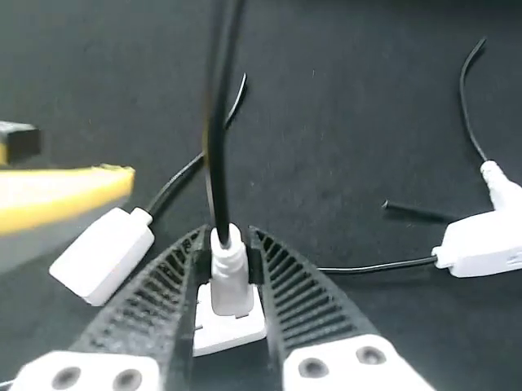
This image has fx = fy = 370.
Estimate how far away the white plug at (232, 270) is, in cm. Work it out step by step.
Physical size ≈ 1.2 cm
Edge pixels: (211, 270), (248, 270)
Apparent size = 248 - 211 = 37 px
Depth = focal length × physical size / apparent size = 370 × 1.2 / 37 = 12.0 cm
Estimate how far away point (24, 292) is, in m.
0.207
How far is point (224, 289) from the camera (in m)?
0.120
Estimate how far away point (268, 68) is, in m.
0.291
